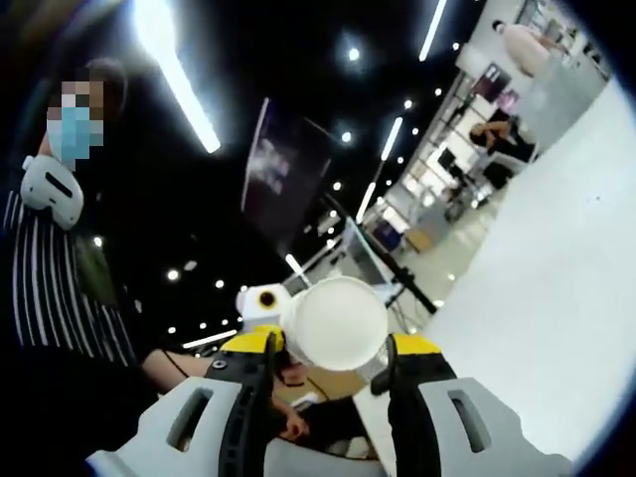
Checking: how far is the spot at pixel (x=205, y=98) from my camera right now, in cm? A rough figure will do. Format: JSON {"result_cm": 148}
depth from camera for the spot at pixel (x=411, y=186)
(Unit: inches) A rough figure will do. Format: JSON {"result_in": 221}
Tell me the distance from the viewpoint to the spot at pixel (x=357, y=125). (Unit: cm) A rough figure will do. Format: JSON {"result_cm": 345}
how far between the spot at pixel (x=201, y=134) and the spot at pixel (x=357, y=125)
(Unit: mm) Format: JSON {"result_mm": 2920}
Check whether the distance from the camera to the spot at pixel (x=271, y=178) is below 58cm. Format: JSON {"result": false}
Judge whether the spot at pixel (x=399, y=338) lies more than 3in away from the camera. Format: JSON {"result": true}
